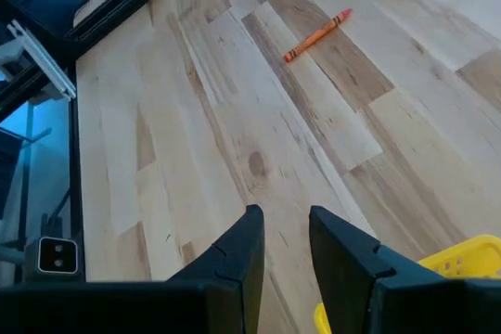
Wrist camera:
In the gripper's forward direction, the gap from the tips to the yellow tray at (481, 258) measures 43 mm.
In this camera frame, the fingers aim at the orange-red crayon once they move up.
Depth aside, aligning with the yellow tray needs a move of 113 mm right and 51 mm down.
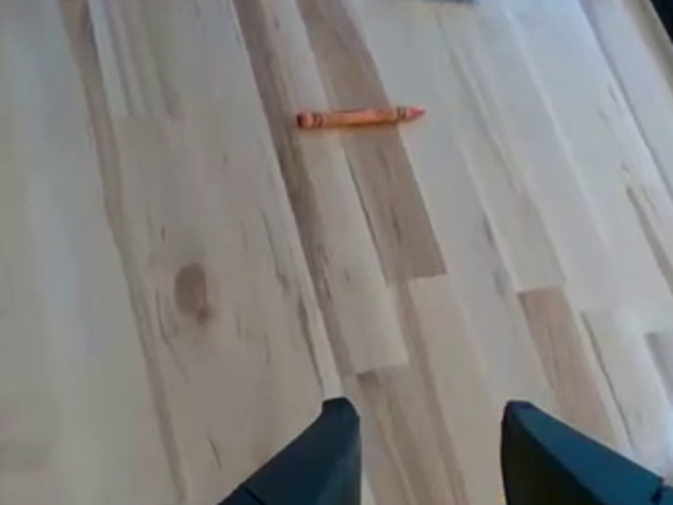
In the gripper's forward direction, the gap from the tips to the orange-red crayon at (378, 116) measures 346 mm.
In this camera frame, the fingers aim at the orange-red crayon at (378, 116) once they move up.
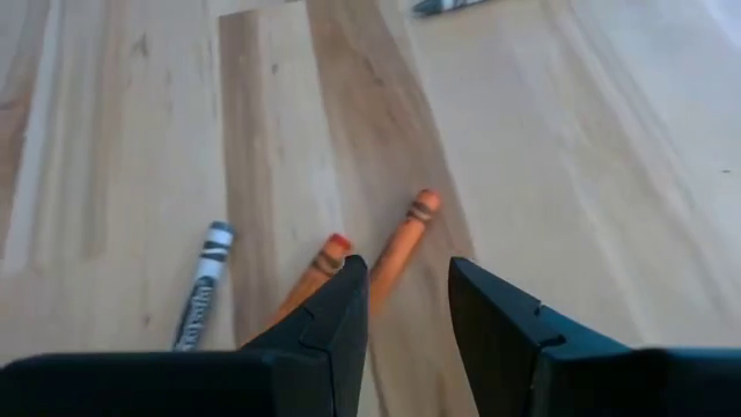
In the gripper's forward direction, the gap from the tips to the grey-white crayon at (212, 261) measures 22 mm.
